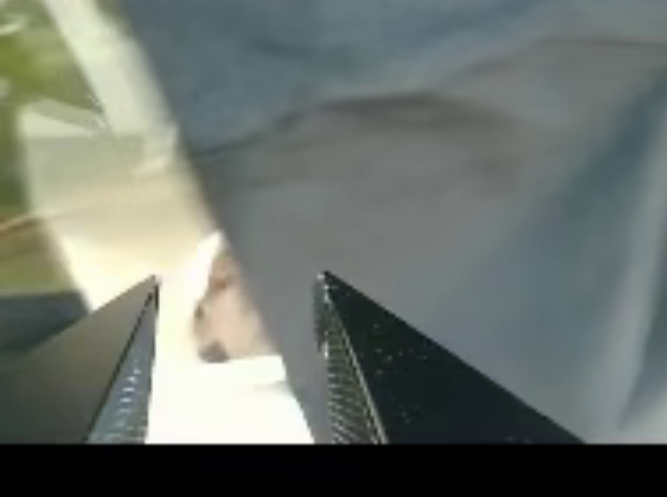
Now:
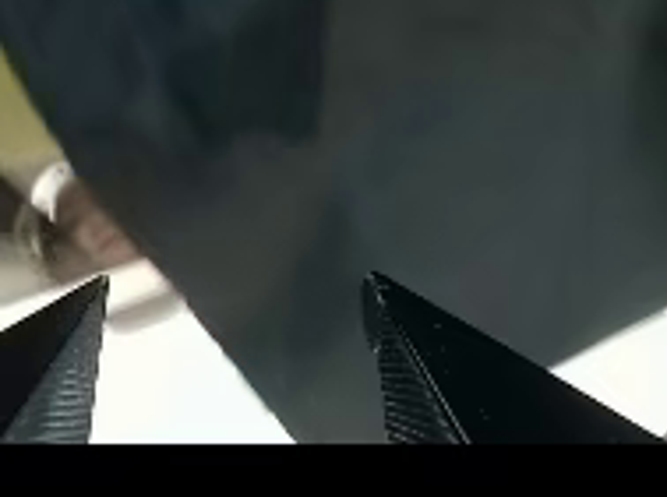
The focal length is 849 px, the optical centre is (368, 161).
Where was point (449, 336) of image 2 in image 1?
on the gripper
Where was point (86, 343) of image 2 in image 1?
on the gripper
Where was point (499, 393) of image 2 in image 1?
on the gripper
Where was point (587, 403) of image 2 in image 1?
on the gripper
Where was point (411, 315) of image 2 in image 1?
on the gripper
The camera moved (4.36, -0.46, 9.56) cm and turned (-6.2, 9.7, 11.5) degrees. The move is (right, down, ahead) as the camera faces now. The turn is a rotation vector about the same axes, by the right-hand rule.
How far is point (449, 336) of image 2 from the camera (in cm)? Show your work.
Match in image 1: it moves with the camera, so can't triangulate
Depth: about 13.2 cm
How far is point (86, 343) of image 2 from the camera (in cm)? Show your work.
Match in image 1: it moves with the camera, so can't triangulate
Depth: about 14.2 cm
